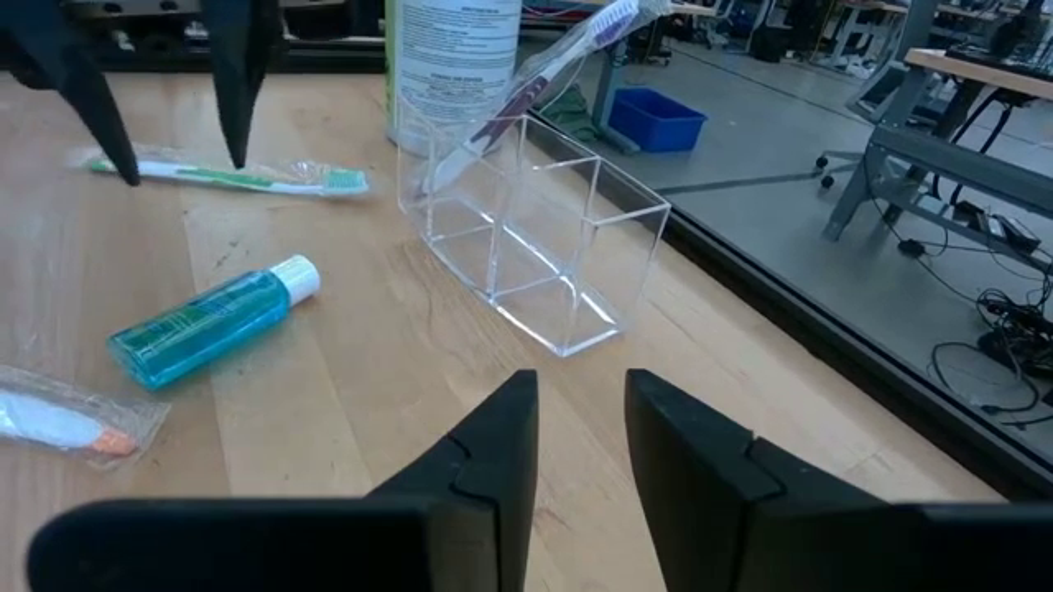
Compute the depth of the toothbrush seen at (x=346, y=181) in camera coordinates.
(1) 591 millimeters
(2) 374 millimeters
2
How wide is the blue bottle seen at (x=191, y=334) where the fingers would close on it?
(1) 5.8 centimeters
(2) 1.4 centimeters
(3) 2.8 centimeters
3
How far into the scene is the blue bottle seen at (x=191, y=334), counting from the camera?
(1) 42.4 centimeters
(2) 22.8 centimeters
2
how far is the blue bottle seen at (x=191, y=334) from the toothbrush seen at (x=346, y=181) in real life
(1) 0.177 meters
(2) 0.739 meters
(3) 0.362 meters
1
